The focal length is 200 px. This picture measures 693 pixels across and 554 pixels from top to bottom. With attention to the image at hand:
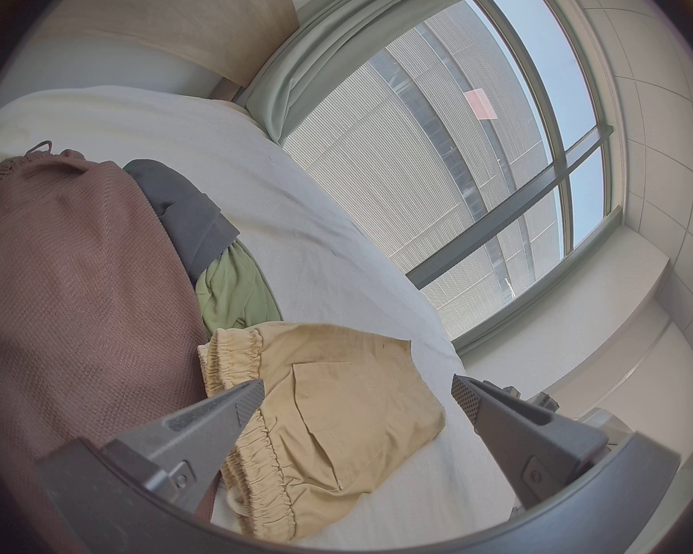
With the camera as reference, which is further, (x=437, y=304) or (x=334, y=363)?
(x=437, y=304)

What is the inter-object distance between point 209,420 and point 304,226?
47.8 cm

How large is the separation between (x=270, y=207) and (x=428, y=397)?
1.776 feet

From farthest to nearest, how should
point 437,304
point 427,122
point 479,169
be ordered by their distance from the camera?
point 437,304
point 479,169
point 427,122

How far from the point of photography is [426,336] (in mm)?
820

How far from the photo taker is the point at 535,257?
1.44 meters

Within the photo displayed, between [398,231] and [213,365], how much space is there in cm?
136.1

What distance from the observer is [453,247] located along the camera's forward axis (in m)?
1.39

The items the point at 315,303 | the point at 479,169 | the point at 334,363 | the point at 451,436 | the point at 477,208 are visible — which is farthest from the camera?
the point at 477,208

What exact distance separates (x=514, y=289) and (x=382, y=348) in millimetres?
2058

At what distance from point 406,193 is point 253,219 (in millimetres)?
1092

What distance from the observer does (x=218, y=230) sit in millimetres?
198

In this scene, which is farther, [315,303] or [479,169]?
[479,169]

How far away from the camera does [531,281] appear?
5.264ft

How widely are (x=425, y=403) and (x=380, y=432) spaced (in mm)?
204

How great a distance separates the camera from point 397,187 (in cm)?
114.8

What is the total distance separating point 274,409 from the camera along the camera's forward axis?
0.433ft

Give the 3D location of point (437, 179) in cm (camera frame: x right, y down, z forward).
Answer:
(57.0, -62.2, 113.0)

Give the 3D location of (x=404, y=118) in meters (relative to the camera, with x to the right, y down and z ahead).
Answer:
(0.308, -0.871, 0.903)

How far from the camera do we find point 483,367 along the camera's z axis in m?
1.63

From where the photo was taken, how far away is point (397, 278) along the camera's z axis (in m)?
1.07

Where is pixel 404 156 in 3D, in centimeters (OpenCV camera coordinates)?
(33.3, -70.2, 103.3)

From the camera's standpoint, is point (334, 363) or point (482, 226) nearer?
point (334, 363)
